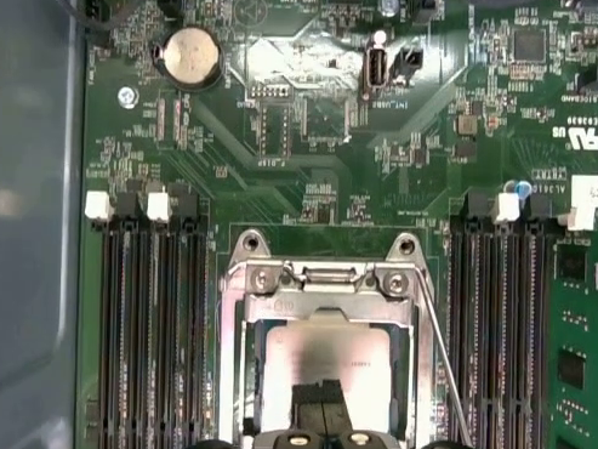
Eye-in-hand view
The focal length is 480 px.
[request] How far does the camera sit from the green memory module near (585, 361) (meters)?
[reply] It's about 0.153 m away.
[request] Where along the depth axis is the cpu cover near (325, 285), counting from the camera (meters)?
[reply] Close to 0.168 m.
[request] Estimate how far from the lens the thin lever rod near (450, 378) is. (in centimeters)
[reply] 17.3 cm or so.
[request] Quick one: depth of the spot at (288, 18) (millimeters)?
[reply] Roughly 173 mm.
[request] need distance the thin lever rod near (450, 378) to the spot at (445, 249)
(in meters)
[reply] They're about 0.045 m apart.
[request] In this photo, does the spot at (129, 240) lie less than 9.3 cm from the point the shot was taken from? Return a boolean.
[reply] false
